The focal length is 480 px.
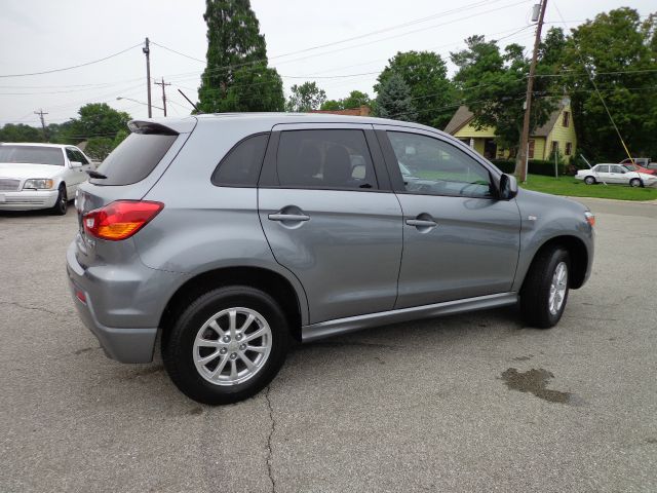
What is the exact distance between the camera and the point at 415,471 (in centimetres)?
238

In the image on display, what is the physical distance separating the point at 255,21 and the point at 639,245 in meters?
44.0

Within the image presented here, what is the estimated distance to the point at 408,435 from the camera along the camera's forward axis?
2.68 meters

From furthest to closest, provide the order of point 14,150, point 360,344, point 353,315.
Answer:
point 14,150
point 360,344
point 353,315

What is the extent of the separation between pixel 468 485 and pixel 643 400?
160cm

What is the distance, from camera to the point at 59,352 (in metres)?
3.70

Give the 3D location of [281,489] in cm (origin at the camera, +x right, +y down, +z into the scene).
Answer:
(-22, 113, 226)

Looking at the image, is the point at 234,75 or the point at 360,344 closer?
the point at 360,344

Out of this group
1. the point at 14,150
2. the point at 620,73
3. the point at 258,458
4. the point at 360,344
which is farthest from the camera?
the point at 620,73

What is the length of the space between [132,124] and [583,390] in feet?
11.6

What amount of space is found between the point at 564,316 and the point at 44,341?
4.68 m

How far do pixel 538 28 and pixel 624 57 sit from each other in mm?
19876

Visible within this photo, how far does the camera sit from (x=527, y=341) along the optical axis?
4.08m

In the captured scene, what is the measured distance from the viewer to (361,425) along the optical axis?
278cm

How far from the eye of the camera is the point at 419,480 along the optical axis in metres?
2.32

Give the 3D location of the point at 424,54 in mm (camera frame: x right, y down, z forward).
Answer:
(10972, -21886, 55281)

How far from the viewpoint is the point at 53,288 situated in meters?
5.36

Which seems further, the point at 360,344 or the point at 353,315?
the point at 360,344

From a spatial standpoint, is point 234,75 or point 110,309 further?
point 234,75

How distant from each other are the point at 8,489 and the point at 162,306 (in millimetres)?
1056

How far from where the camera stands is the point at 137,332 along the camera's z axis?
2672mm

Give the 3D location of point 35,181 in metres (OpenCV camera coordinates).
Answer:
(-6.00, -1.33, 9.90)

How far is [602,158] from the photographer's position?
42.9 m
